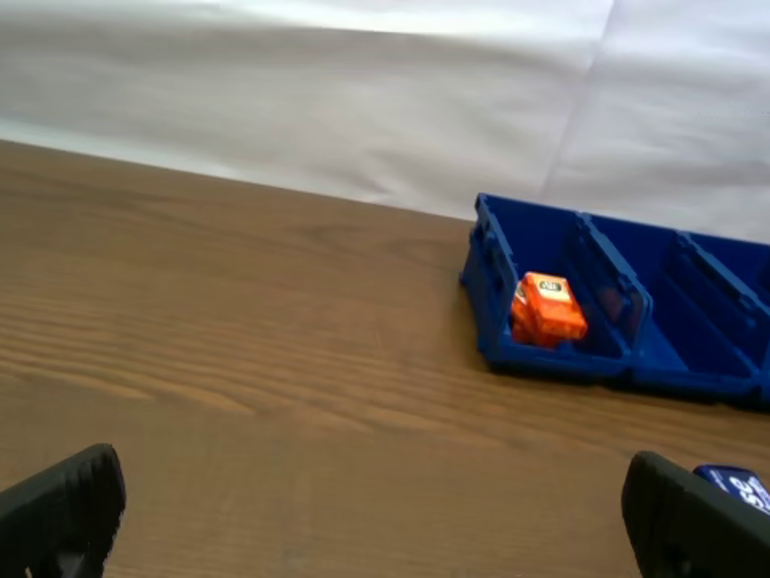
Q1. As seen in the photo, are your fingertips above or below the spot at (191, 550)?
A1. In the photo, the fingertips are above the spot at (191, 550).

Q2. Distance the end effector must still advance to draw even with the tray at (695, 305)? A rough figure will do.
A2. 335 mm from the fingertips.

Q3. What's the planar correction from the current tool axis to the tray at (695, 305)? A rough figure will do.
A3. The gripper should go 263 mm right and 135 mm down.

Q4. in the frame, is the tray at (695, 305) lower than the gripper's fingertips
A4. No.

